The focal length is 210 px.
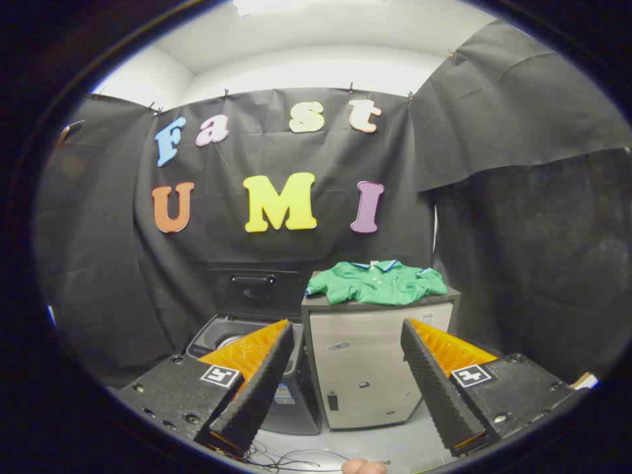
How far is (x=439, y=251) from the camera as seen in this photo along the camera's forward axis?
93.2cm

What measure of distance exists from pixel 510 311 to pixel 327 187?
1.05 meters

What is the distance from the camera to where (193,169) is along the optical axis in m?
1.05

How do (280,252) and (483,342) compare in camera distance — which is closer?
(483,342)

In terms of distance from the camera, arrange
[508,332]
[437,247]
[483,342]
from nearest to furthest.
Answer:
[508,332] < [483,342] < [437,247]

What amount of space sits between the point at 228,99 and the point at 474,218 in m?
1.65

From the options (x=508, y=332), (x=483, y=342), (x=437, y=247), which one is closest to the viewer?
(x=508, y=332)

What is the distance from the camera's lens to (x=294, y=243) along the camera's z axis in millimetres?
1064

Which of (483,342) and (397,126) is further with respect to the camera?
(397,126)

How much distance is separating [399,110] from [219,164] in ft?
3.73

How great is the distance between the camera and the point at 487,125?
0.45 m

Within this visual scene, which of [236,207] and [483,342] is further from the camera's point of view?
[236,207]

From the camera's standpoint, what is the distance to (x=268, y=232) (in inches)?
41.76

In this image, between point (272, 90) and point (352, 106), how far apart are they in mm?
553

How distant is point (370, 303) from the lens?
1.433 ft

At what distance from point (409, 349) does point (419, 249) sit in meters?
1.00

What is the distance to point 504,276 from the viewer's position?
0.51 metres

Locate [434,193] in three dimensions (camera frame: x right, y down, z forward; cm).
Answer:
(60.0, -26.4, 94.4)

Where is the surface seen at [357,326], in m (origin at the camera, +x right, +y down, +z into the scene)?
(0.087, 0.235, 0.436)

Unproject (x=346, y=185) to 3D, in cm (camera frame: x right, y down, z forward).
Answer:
(15.0, -29.9, 104.7)

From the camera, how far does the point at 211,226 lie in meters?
1.06

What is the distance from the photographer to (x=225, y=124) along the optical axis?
104.0 cm

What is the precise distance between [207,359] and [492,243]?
86.3 cm
